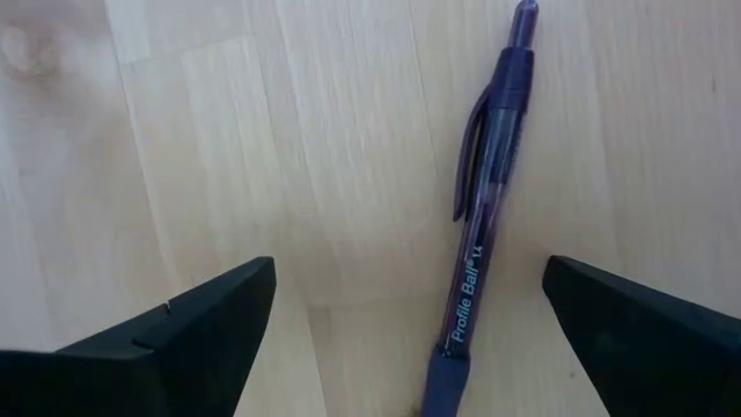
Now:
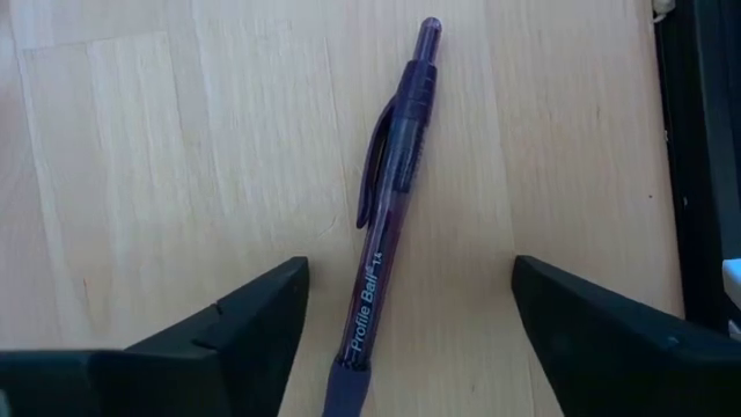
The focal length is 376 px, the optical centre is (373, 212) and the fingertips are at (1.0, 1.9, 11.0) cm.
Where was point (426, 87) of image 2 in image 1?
[524, 74]
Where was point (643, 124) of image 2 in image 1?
out of view
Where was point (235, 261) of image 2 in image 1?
[330, 255]
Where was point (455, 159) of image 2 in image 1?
[553, 147]
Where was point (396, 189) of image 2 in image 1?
[493, 181]
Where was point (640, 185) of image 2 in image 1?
out of view
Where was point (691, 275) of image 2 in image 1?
out of view
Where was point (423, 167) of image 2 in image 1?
[520, 158]
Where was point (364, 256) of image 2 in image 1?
[462, 250]
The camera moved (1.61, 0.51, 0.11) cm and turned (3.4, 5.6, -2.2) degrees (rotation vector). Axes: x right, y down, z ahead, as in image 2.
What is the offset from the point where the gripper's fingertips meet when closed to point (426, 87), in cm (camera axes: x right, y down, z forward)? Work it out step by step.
Match in image 1: (524, 74)
Lens distortion: small
Without the rotation = (524, 74) rotated by (-3.4, -5.6, 2.2) degrees = (485, 108)
Disparity in x = 485 − 426 = 59 px
Pixels from centre = 485 − 373 = 112 px
Depth = (focal length × move right − pixels from centre × move ahead) ÷ disparity = (376 × 1.61 − 112 × 0.11) ÷ 59 = (605.36 − 12.32) ÷ 59 = 593.04 ÷ 59 = 10.1 cm
Right of the camera = (x − centre x) × depth ÷ focal length = (426 − 373) × 10.1 ÷ 376 = 1.4 cm
Down from the camera = (y − centre y) × depth ÷ focal length = (87 − 212) × 10.1 ÷ 376 = -3.4 cm
Offset = (right, down, depth) − fingertips = (1.4, -3.4, 10.1) − (1.0, 1.9, 11.0) = (0.4, -5.3, -0.9) cm
Between the fingers? no
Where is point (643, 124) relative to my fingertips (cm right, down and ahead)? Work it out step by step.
Match in image 1: out of view, so can't triangulate
Depth by eye ≈ 10.5 cm
Right of the camera = (x − centre x) × depth ÷ focal length = (643 − 373) × 10.5 ÷ 376 = 7.5 cm
Down from the camera = (y − centre y) × depth ÷ focal length = (124 − 212) × 10.5 ÷ 376 = -2.5 cm
Offset = (right, down, depth) − fingertips = (7.5, -2.5, 10.5) − (1.0, 1.9, 11.0) = (6.5, -4.4, -0.5) cm
Between the fingers? no
